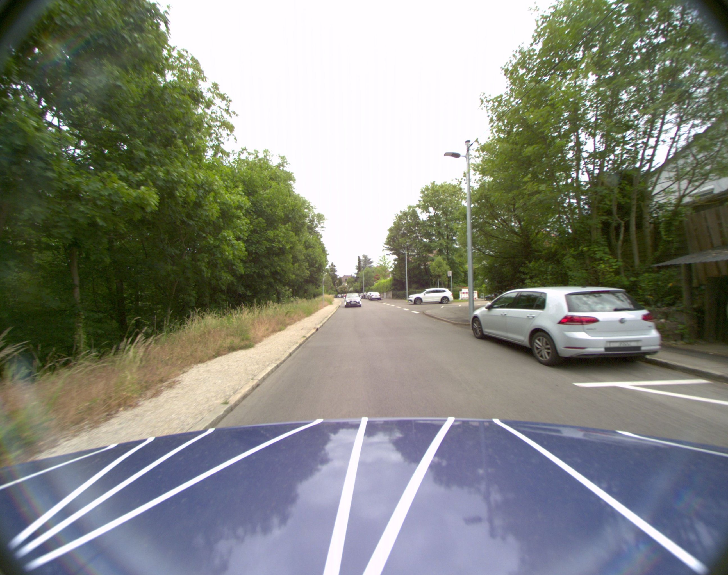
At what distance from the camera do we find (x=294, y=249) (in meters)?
17.4

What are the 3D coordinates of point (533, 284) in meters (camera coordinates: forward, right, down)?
(10.96, 7.21, -0.25)

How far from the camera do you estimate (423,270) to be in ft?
133

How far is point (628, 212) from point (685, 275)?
10.1ft

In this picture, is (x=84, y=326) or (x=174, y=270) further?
(x=174, y=270)

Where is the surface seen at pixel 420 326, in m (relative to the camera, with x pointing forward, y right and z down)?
(11.30, 2.43, 1.58)

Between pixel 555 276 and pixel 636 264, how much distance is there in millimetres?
3896

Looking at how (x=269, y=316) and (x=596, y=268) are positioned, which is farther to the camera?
(x=269, y=316)

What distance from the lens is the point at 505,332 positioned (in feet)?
19.3

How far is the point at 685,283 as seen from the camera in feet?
19.0

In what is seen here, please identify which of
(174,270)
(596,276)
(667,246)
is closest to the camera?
(667,246)

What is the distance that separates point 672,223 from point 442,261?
2439cm

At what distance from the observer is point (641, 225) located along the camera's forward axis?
7717mm

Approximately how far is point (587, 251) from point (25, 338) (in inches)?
594

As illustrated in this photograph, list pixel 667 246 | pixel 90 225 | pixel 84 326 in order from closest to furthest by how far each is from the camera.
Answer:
pixel 90 225 → pixel 667 246 → pixel 84 326

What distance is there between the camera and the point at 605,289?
26.1 ft

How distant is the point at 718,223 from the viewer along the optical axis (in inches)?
237

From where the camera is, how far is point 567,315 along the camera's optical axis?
14.5 feet

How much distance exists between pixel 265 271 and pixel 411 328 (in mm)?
8837

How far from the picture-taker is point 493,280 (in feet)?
49.1

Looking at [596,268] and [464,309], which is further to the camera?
[464,309]

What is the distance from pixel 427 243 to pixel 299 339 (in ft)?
107

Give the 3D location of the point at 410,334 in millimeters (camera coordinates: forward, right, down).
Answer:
(9235, 1613, 1593)
